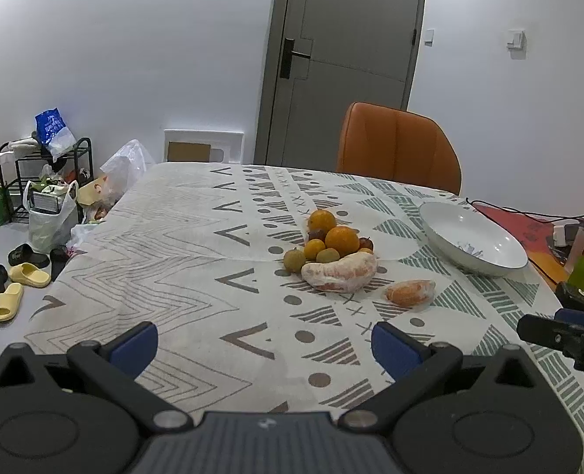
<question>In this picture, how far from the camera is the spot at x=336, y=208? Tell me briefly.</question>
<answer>It's about 51.8 centimeters away.</answer>
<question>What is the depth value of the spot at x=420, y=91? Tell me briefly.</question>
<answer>168.4 centimeters or so.</answer>
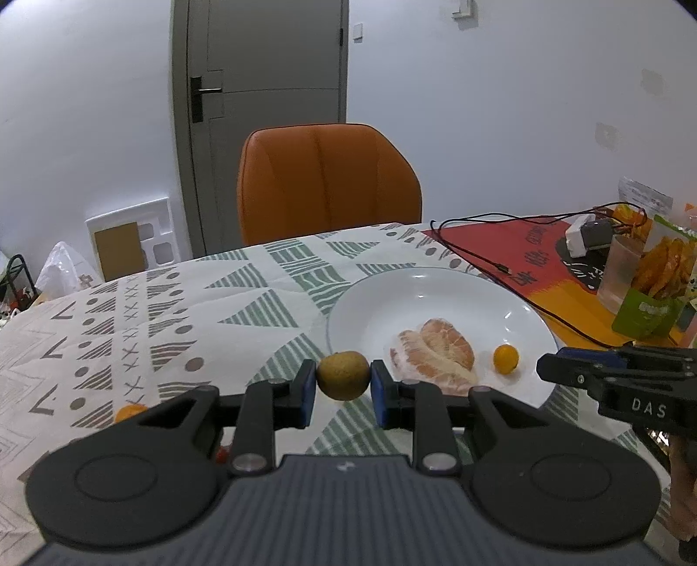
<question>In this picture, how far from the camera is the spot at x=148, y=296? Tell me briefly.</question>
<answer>It's about 35.4 centimeters away.</answer>
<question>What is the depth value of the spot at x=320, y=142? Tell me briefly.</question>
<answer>73.4 centimeters or so.</answer>
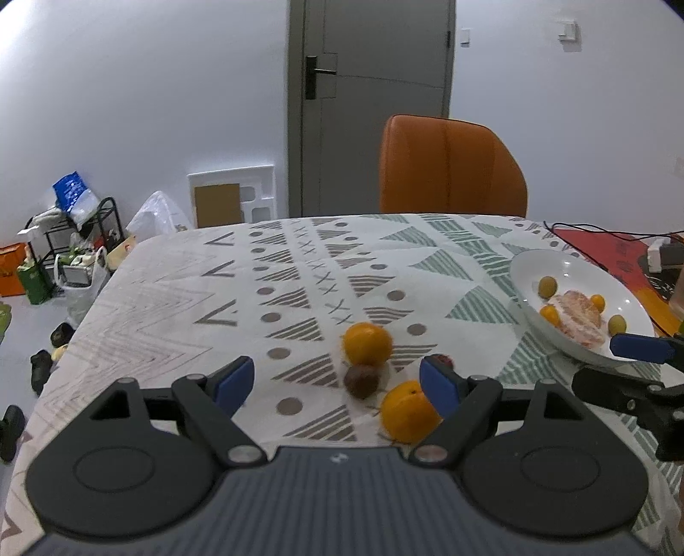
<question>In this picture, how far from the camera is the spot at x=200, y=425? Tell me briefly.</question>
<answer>It's about 6.7 centimeters away.</answer>
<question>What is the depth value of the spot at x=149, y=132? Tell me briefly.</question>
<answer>128.1 centimeters or so.</answer>
